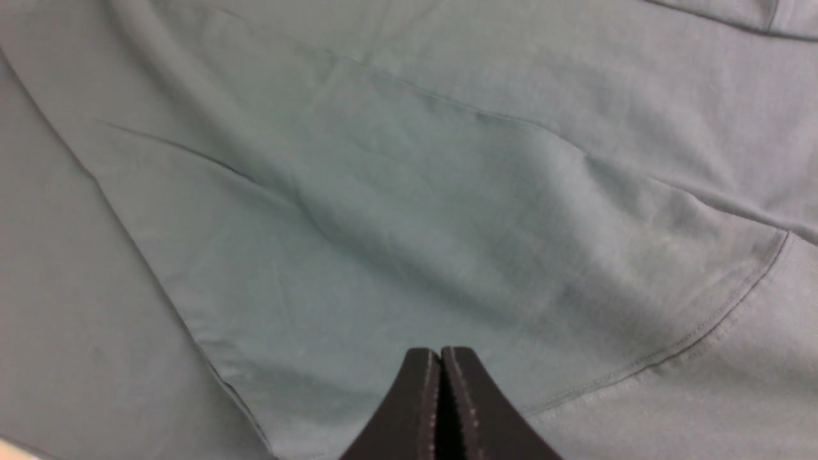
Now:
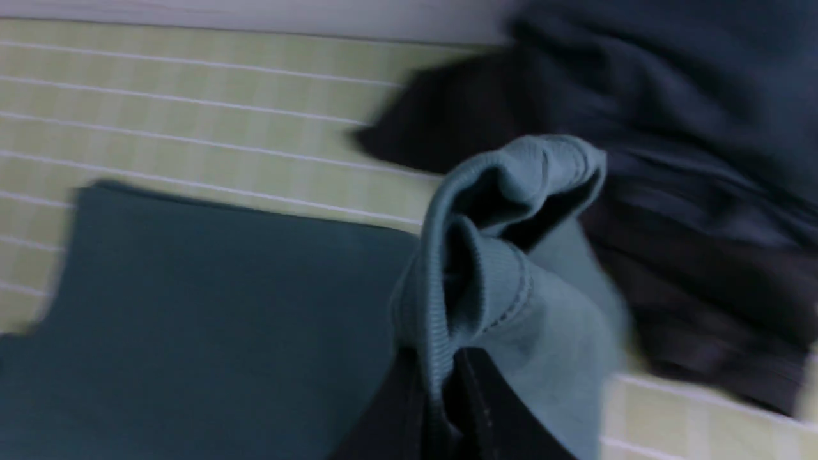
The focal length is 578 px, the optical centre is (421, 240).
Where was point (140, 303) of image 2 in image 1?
out of view
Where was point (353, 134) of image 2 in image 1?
out of view
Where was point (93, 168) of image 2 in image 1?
out of view
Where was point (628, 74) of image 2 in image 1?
out of view
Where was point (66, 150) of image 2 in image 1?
out of view
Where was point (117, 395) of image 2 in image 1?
out of view
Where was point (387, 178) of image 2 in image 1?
out of view
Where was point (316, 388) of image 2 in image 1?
out of view
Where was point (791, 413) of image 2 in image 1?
out of view
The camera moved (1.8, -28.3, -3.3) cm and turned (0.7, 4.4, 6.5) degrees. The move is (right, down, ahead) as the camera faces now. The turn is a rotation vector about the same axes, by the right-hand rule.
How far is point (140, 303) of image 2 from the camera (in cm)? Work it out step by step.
Same point in image 1: out of view, so can't triangulate
Depth by eye ≈ 44.3 cm
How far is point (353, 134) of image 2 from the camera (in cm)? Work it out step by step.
Same point in image 1: out of view, so can't triangulate
Depth by eye ≈ 47.3 cm
